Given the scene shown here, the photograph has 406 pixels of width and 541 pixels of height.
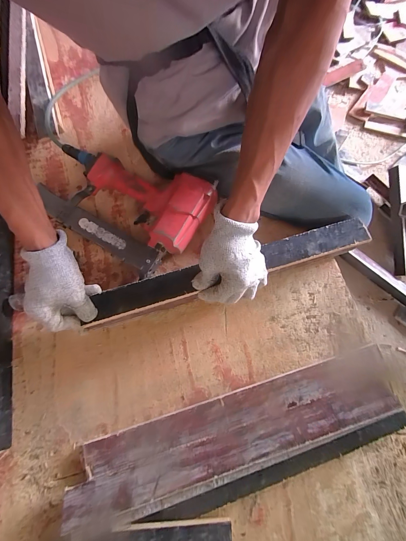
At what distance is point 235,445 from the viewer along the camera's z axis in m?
0.349

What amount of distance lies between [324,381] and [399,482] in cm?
18.1

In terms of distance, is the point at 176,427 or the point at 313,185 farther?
the point at 313,185

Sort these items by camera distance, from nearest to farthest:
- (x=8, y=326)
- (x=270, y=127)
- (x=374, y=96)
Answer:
(x=270, y=127), (x=8, y=326), (x=374, y=96)

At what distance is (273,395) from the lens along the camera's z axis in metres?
0.384

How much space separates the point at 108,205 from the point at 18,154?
211 millimetres

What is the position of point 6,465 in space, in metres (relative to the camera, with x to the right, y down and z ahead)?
(-0.310, 0.309, 0.373)

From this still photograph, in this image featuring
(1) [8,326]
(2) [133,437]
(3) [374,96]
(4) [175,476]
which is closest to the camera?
(4) [175,476]

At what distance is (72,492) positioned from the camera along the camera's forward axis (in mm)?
343

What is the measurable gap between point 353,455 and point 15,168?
635 millimetres

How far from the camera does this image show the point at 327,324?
435mm

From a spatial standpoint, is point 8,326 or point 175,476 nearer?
point 175,476

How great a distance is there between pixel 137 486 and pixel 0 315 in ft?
1.167

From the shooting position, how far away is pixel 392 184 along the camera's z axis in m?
1.175

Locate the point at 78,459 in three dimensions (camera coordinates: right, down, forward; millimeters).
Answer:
(-198, 302, 376)

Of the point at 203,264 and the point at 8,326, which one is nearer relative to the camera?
the point at 203,264

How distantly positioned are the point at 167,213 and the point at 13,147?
0.221 m

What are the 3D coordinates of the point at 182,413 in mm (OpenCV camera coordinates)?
(-33, 228, 376)

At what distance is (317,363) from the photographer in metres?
0.410

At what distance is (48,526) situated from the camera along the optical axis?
34.8 cm

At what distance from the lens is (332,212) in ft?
1.443

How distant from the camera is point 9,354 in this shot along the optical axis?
416 millimetres

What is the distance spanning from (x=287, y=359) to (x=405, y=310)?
1.022m
